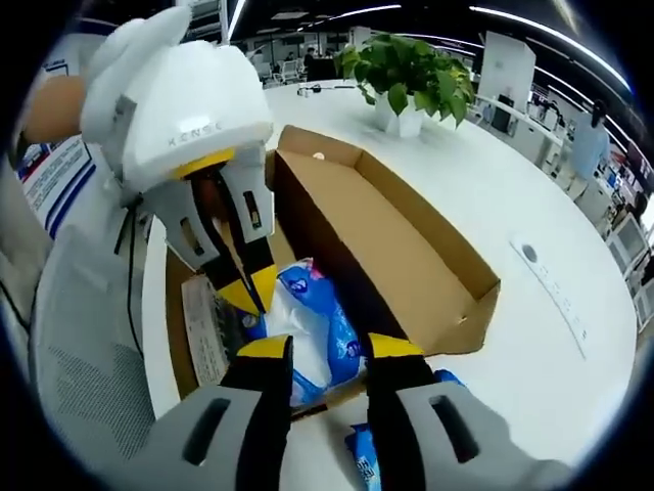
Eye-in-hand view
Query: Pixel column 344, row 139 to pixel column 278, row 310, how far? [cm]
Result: About 45.8 centimetres, straight-line.
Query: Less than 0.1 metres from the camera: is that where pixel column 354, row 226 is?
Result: no
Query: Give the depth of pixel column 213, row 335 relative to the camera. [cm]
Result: 14.2 centimetres from the camera.
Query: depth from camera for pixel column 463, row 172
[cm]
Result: About 40.5 centimetres from the camera.
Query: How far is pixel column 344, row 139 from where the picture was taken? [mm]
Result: Maybe 496 millimetres.
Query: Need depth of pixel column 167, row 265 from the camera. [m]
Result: The camera is 0.155 metres from pixel column 167, row 265.
